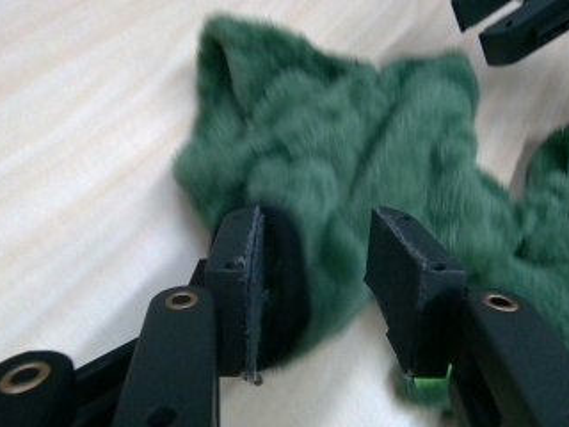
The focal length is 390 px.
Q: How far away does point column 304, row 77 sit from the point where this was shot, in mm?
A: 193
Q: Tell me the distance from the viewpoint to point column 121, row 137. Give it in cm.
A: 20.3
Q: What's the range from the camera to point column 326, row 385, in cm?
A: 15.4
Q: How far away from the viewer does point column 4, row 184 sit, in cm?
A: 17.9
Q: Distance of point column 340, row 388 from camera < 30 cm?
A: Yes.
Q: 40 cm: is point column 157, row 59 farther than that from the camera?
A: No.
